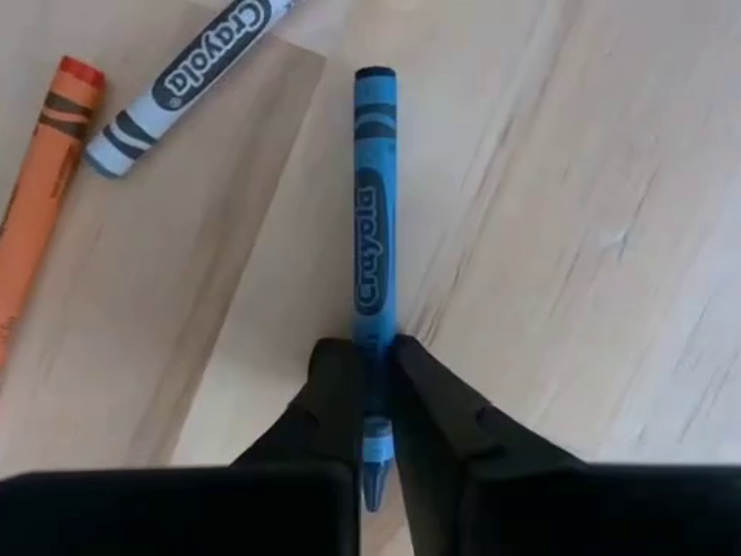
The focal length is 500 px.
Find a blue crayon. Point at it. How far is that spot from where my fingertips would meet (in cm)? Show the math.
Where the fingertips would meet: at (385, 362), depth ≈ 10.9 cm
Blue crayon: at (377, 87), depth ≈ 8.6 cm
Ahead = object depth − fingertip depth = 8.6 − 10.9 = -2.3 cm
Right of the fingertips ≈ -0.4 cm
Down from the fingertips ≈ -5.1 cm
Distance = √(ahead² + right² + down²) = √((-2.3)² + (-0.4)² + (-5.1)²) = 5.6 cm
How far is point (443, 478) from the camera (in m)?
0.067
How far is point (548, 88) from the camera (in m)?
0.088
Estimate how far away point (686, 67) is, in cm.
8.7
